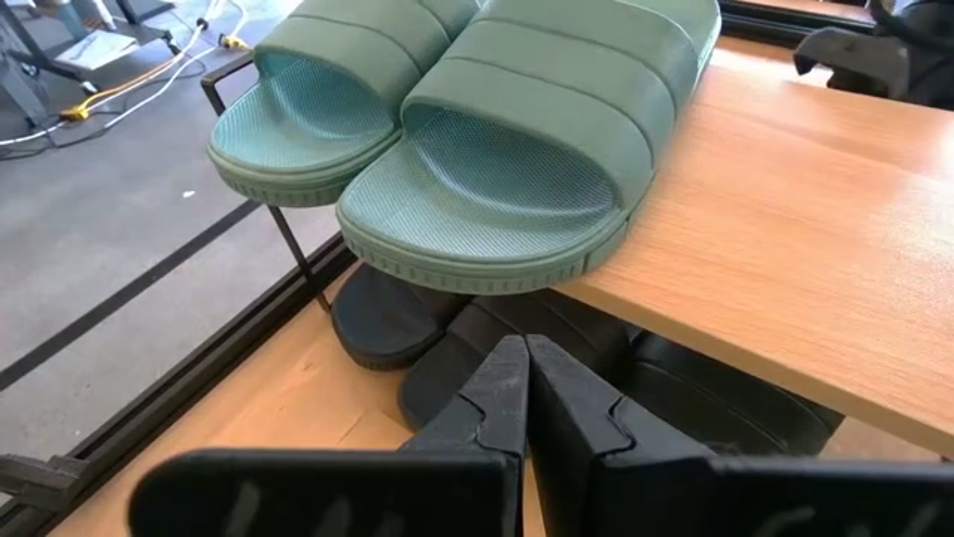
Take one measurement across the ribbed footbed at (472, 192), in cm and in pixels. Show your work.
Actual size ≈ 9.1 cm
Endpoints: (375, 163), (594, 229)
Size in pixels = sqrt((594 - 375)^2 + (229 - 163)^2) = 229 px
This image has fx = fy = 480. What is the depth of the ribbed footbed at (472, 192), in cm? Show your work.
Depth = focal length * actual size / size in pixels = 480 * 9.1 / 229 = 19.1 cm
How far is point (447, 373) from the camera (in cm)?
30.6
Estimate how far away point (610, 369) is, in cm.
31.1
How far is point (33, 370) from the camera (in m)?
1.25
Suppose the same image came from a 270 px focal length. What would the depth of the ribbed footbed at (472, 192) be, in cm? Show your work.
Depth = focal length * actual size / size in pixels = 270 * 9.1 / 229 = 10.7 cm
